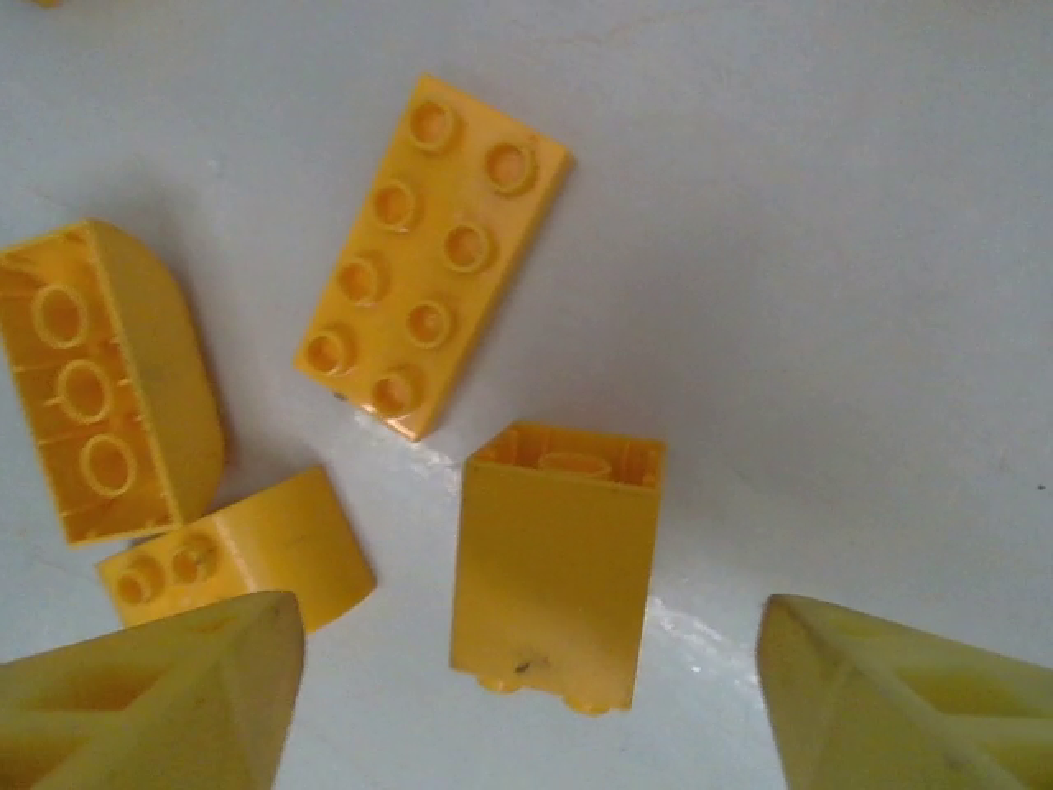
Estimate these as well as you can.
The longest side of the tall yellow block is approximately 4.7 centimeters.
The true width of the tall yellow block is 3.1 centimeters.
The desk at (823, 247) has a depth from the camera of 11.5 centimeters.
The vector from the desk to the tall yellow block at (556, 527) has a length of 6.9 centimeters.
